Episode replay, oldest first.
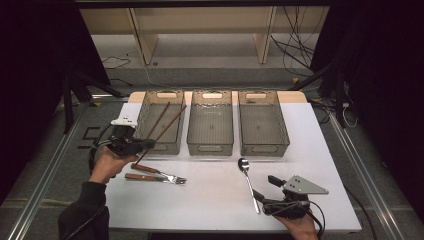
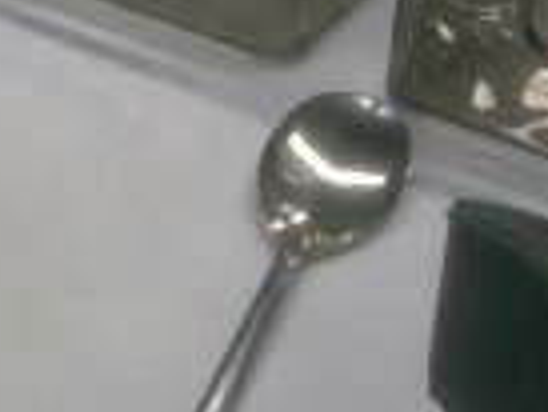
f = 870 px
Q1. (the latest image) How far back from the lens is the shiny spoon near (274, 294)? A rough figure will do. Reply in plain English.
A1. Looking through the camera, the shiny spoon near (274, 294) is about 0.21 metres away.

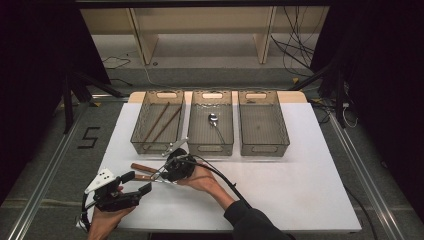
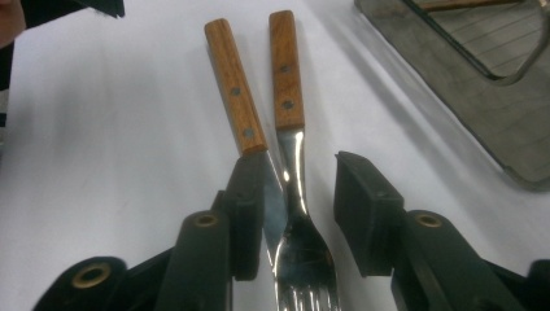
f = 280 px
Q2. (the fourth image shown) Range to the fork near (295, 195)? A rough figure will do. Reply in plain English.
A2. The fork near (295, 195) appears at a camera distance of 0.12 metres.

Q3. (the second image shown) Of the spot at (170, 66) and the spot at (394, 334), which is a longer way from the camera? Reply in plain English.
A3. Of the spot at (170, 66) and the spot at (394, 334), the more remote from the camera is the spot at (170, 66).

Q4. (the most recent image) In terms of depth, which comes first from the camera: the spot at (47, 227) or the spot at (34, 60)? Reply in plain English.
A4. Of the spot at (47, 227) and the spot at (34, 60), the camera is closer to the spot at (47, 227).

